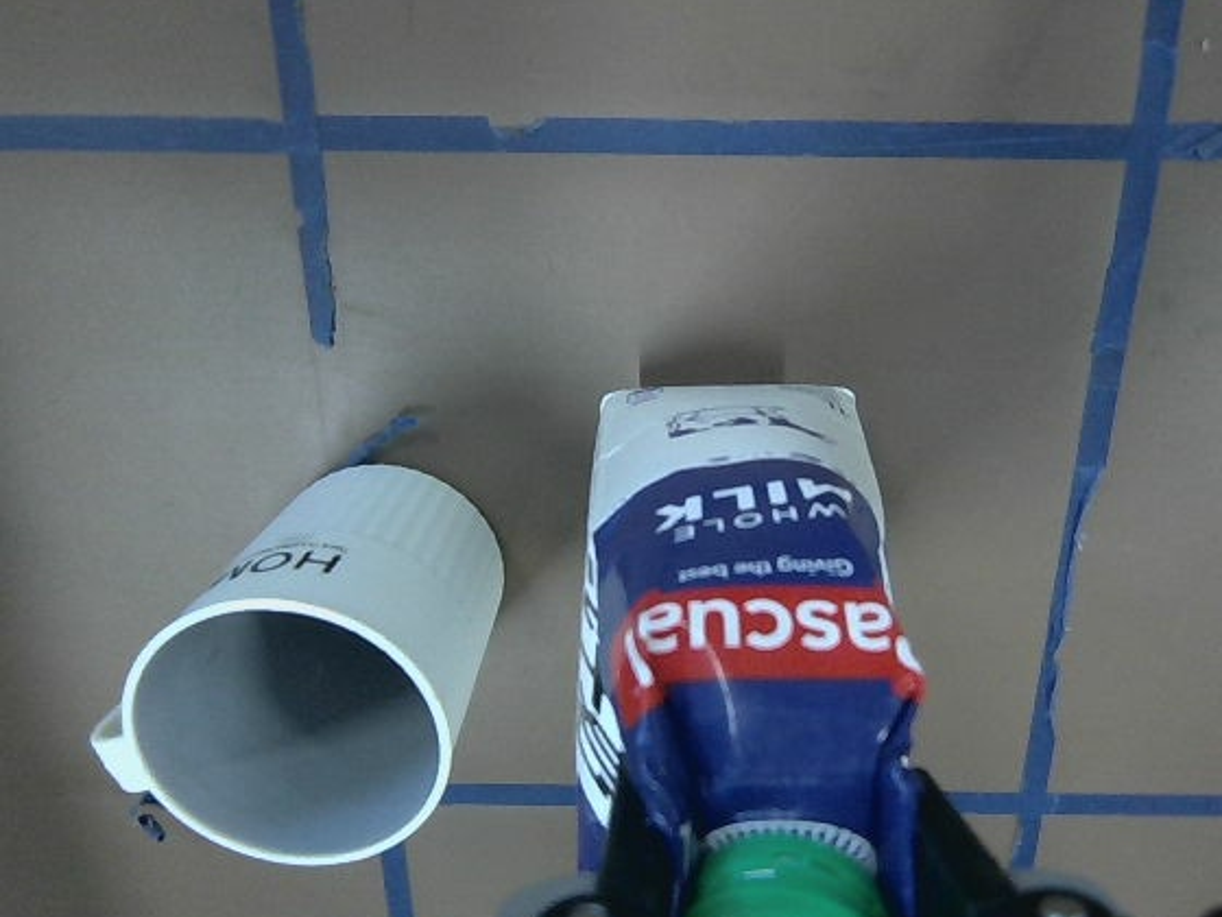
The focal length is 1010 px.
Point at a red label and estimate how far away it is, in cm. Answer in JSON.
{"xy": [758, 629], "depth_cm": 14.9}
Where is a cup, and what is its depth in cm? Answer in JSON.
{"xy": [289, 717], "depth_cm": 31.4}
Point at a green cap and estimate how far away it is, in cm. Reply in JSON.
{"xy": [788, 909], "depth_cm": 12.8}
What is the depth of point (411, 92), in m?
0.291
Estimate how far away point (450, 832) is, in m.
0.393
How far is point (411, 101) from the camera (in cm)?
29.1
